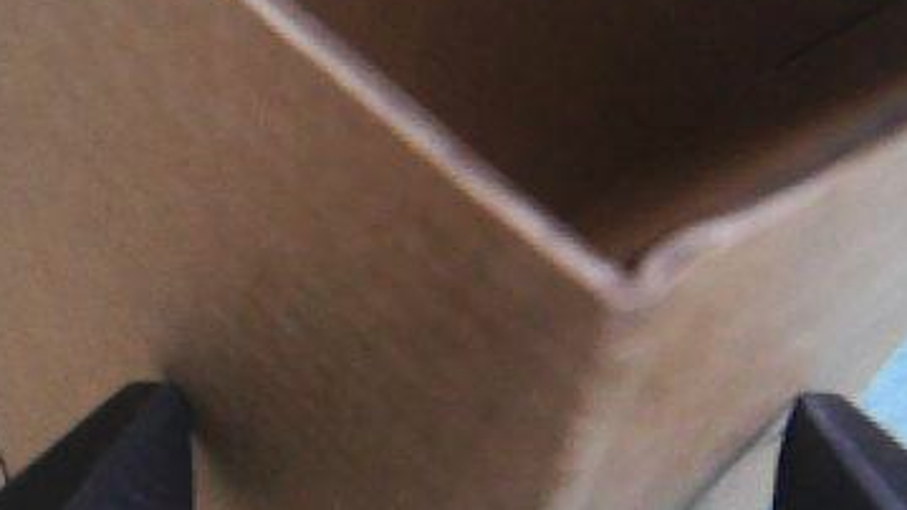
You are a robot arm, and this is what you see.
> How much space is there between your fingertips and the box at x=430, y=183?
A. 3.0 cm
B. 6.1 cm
B
